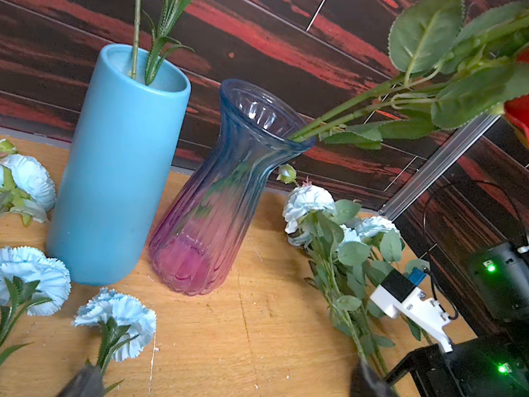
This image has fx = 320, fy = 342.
The blue vase seen at (126, 138) never gets reached by a sideways scan starting at the image centre if the scan goes which way, left or right?

Right.

Dragging the blue vase seen at (126, 138) to the left in the image: away from the centre or toward the centre?

Away from the centre.

